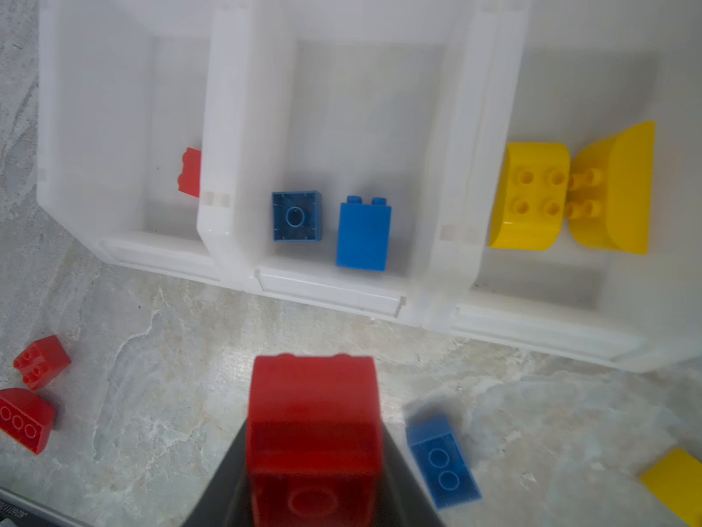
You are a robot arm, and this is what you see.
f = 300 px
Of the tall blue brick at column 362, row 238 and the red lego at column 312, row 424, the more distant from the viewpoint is the tall blue brick.
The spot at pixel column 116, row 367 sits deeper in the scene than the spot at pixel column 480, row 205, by 11.7 cm.
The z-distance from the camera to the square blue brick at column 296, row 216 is 20.0 cm.
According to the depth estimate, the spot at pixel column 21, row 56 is 23.2 cm from the camera.
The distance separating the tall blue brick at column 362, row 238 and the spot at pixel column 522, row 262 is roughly 11.2 cm.
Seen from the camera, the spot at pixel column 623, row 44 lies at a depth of 19.4 cm.
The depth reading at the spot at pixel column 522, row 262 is 21.4 cm.
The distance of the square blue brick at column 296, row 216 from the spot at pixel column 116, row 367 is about 22.6 cm.
